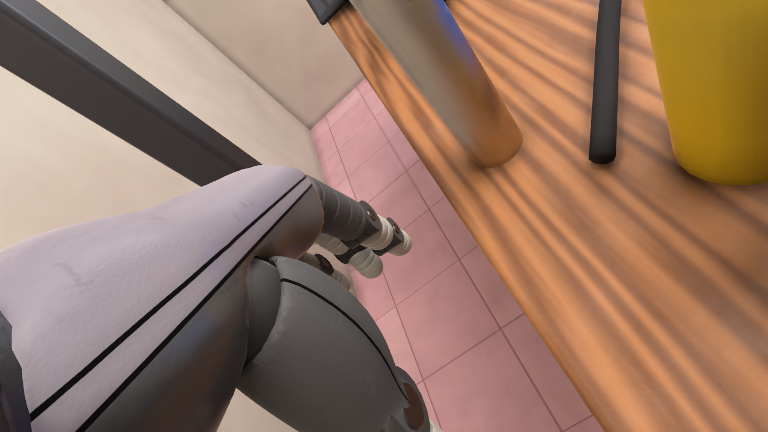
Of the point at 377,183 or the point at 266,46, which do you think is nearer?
the point at 377,183

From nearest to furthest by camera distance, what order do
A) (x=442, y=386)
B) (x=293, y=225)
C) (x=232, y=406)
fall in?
(x=293, y=225) → (x=232, y=406) → (x=442, y=386)

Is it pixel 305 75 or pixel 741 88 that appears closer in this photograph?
pixel 741 88

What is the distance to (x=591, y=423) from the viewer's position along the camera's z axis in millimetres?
844

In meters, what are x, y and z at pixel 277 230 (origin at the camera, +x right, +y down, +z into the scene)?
(-0.025, 0.003, 0.090)

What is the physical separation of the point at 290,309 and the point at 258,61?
7.935ft

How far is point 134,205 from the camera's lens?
87.7cm

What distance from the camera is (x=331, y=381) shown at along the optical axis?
7.7 centimetres

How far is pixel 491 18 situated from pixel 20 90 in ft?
3.22

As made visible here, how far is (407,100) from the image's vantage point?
0.56 m

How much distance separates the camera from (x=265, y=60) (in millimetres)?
2211

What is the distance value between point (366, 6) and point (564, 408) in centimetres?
95.8

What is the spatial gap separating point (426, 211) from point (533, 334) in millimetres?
625

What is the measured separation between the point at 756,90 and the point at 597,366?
0.585 ft

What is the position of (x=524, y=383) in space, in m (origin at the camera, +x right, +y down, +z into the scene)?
(0.354, 0.422, 0.967)

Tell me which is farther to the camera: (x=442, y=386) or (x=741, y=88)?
(x=442, y=386)

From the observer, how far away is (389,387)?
3.44 inches

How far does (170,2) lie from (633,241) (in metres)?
2.34

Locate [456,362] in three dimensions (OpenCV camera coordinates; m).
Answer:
(0.209, 0.422, 1.106)

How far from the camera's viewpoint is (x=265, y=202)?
0.304ft

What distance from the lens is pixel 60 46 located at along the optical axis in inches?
12.38

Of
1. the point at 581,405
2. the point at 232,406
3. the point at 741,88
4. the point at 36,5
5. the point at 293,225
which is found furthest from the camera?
the point at 581,405

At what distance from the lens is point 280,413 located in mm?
78
